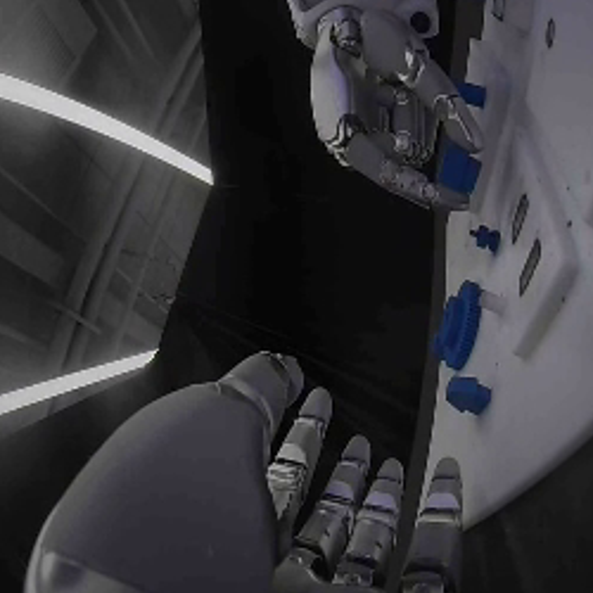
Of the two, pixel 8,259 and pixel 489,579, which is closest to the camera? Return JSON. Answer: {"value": "pixel 489,579"}
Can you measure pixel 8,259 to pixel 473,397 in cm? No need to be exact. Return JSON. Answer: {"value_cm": 243}
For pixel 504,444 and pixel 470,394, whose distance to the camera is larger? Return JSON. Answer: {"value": "pixel 470,394"}
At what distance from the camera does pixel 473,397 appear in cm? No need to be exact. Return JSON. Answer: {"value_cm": 16}
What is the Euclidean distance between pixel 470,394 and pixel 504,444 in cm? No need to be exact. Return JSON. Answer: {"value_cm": 3}
